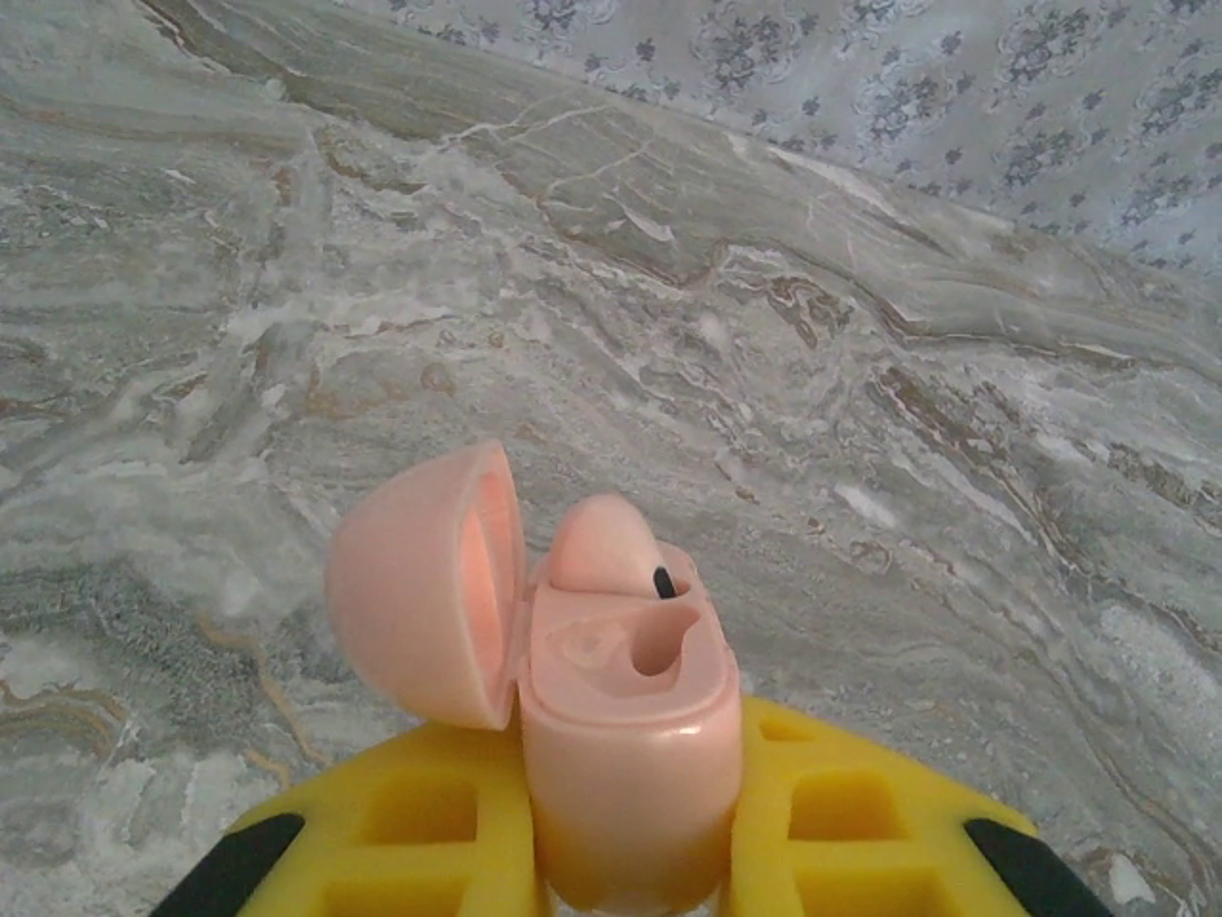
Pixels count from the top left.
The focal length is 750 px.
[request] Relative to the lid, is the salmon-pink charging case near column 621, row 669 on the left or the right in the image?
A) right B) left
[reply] A
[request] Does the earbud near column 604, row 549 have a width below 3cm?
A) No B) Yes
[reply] B
